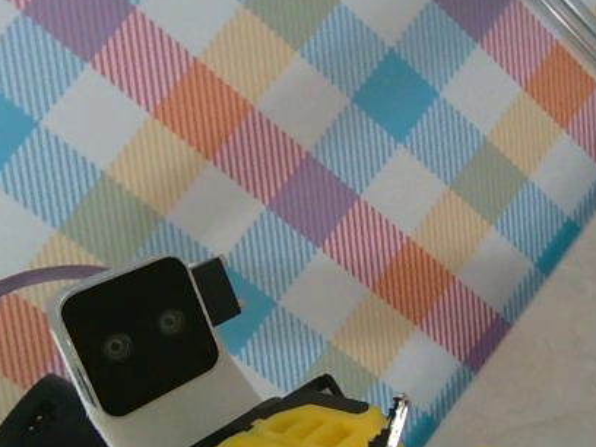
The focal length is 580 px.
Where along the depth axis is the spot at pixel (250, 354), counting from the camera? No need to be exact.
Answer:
73 centimeters.
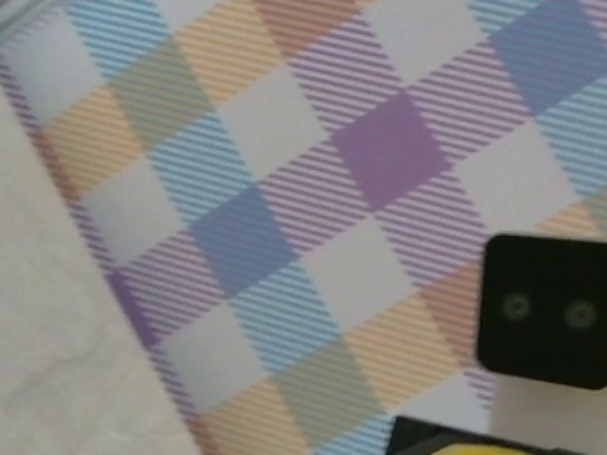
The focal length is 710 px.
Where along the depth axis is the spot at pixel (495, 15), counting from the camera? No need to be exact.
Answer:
67 centimeters.
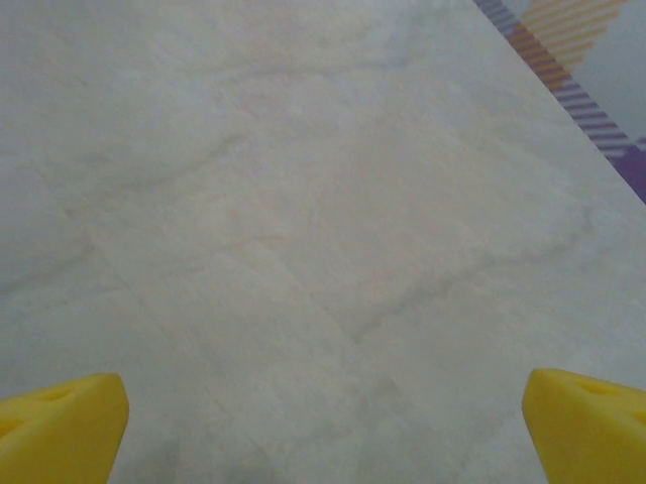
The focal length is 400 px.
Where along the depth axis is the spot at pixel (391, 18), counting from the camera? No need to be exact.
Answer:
32 centimeters.
